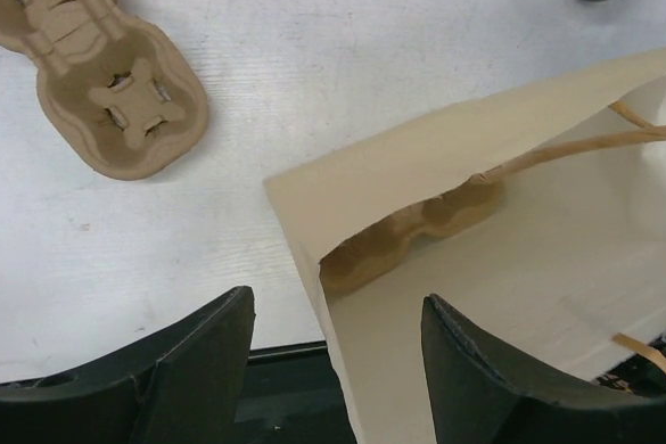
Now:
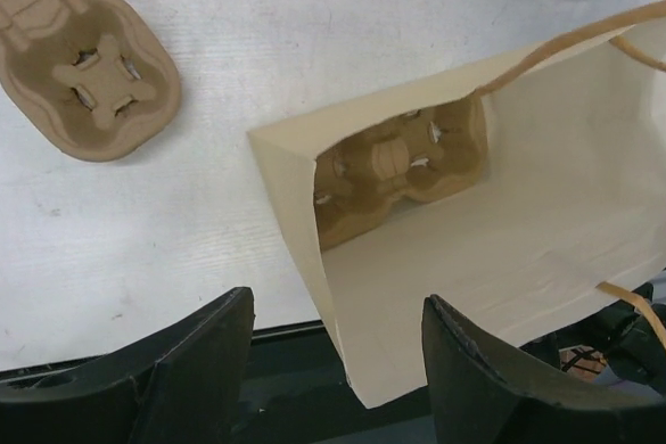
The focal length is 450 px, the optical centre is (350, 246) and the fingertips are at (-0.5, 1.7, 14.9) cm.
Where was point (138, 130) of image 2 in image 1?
[166, 150]
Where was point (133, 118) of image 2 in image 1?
[162, 139]
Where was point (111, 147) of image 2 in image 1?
[140, 166]
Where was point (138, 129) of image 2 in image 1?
[166, 149]
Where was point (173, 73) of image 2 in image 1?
[202, 96]
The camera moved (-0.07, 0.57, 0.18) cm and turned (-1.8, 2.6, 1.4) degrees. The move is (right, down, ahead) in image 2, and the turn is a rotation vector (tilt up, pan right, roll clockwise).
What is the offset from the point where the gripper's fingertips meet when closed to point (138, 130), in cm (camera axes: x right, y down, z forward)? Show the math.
Match in image 1: (166, 150)
Lens distortion: small
With the camera's turn undone = (166, 150) rotated by (1.8, -2.6, -1.4) degrees = (138, 138)
Disparity in y = 138 - 130 = 8 px, too small to triangulate
Estimated depth ≈ 33.2 cm
Right of the camera ≈ -15.8 cm
Down from the camera ≈ -8.7 cm
From the fingertips = (right, down, depth) - fingertips = (-15.8, -8.7, 33.2) - (-0.5, 1.7, 14.9) = (-15.3, -10.4, 18.3) cm
Between the fingers? no
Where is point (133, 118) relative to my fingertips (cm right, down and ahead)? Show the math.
Match in image 1: (162, 139)
Lens distortion: small
With the camera's turn undone = (162, 139) rotated by (1.8, -2.6, -1.4) degrees = (133, 127)
Disparity in y = 127 - 118 = 9 px, too small to triangulate
Estimated depth ≈ 33.2 cm
Right of the camera ≈ -16.2 cm
Down from the camera ≈ -9.5 cm
From the fingertips = (right, down, depth) - fingertips = (-16.2, -9.5, 33.2) - (-0.5, 1.7, 14.9) = (-15.7, -11.2, 18.3) cm
Between the fingers? no
